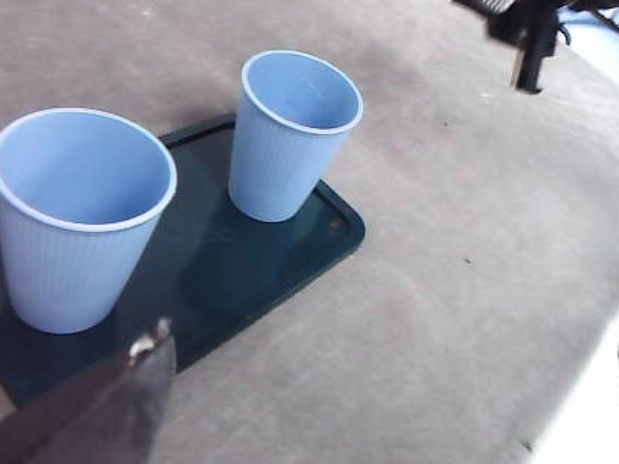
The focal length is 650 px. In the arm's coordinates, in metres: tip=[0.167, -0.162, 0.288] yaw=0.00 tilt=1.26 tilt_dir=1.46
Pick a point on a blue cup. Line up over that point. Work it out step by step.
Blue cup: at (282, 144)
Spot straight below the gripper: below the picture
Gap right in the picture ~ -0.023 m
Gap up in the picture ~ 0.272 m
Picture right, in the arm's axes = (cos(yaw), sin(yaw)) = (cos(0.00), sin(0.00)) = (1.000, 0.000)
Picture up, in the arm's axes = (-sin(yaw), cos(yaw)) = (0.000, 1.000)
Move = gap right * picture right + gap up * picture up = -0.023 * (1.000, 0.000) + 0.272 * (0.000, 1.000) = (-0.023, 0.272) m
Target = tip + move = (0.167, -0.162) + (-0.023, 0.272) = (0.144, 0.110) m
Distance to move = sqrt((-0.023)**2 + 0.272**2) = 0.273 m
Lined up before the move (within 0.02 m)? 0.273 >= 0.02, so no
